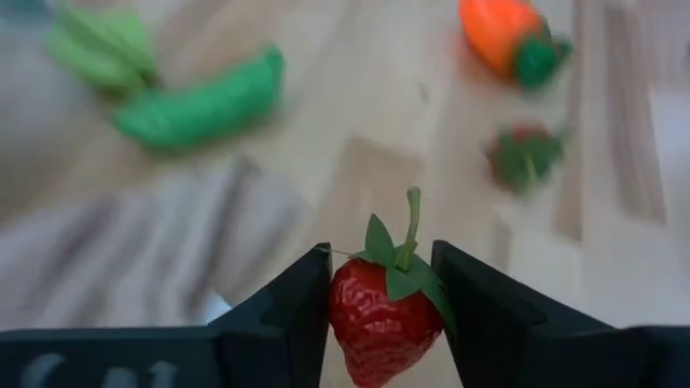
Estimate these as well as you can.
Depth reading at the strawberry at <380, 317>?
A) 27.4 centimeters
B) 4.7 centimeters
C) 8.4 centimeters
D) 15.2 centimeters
C
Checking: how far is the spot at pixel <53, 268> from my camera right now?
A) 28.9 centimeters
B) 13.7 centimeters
B
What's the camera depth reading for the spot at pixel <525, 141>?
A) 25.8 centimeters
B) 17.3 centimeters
B
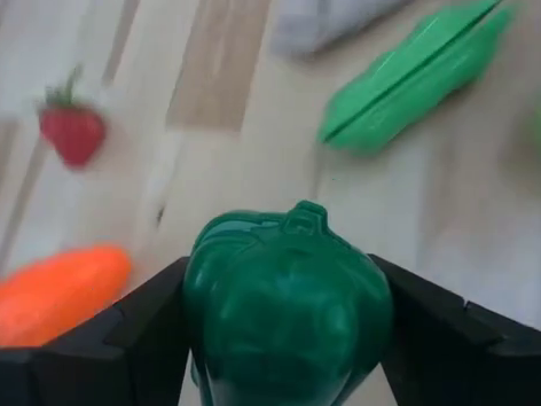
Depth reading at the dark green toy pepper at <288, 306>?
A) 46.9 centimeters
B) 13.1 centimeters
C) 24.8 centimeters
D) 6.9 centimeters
D
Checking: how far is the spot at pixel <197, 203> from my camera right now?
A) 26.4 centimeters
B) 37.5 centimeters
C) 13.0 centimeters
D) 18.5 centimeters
D
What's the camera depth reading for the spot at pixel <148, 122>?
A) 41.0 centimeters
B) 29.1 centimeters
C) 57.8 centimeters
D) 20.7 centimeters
D
